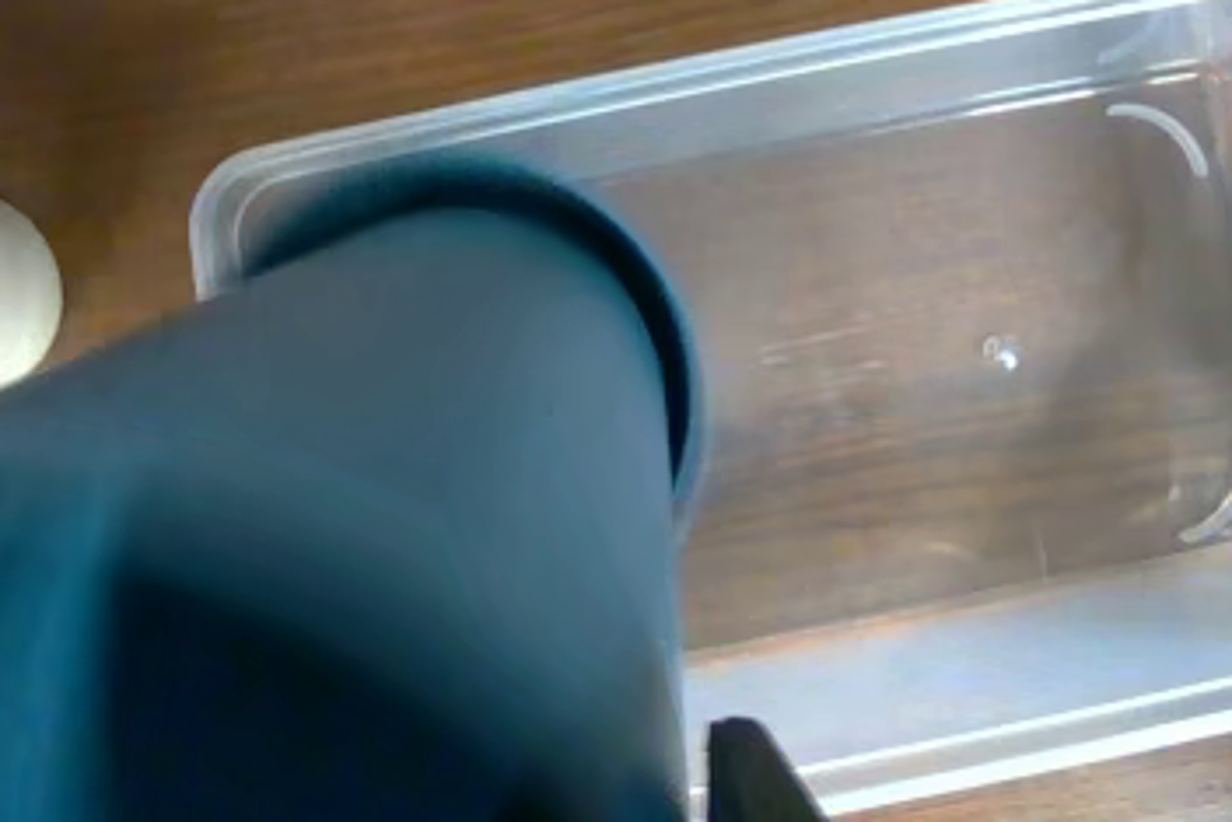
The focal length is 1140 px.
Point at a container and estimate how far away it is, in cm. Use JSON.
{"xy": [1128, 501], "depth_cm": 37.6}
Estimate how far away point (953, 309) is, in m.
0.372
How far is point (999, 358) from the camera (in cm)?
37.3
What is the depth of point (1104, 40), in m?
0.288
